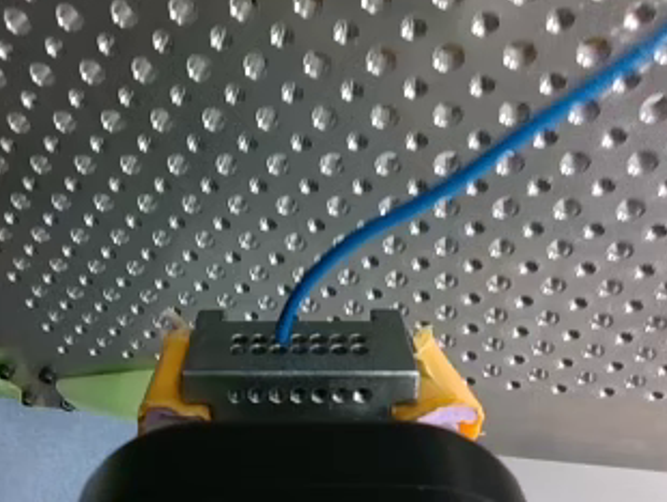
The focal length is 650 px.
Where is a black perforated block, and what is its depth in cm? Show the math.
Location: (302, 358)
Edge pixels: (183, 364), (416, 364)
Span in pixels = 416 − 183 = 233 px
True span ≈ 4.2 cm
Distance from the camera = focal length × true span / span in pixels = 650 × 4.2 / 233 = 11.7 cm
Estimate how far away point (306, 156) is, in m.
0.237
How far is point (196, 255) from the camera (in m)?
0.295
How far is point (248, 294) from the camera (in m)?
0.304
